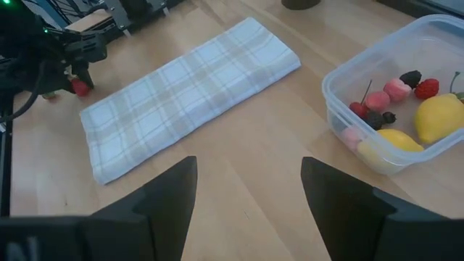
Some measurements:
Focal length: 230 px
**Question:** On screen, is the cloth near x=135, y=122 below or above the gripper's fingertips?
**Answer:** above

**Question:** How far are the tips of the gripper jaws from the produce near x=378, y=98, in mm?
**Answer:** 266mm

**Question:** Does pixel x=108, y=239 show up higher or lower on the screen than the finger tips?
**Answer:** lower

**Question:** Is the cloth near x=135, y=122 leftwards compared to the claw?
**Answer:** yep

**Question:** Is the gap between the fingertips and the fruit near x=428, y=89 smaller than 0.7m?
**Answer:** yep

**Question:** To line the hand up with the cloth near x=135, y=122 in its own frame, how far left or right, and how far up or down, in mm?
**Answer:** 168mm left / 66mm down

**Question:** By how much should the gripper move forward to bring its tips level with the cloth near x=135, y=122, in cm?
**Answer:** 26.4cm

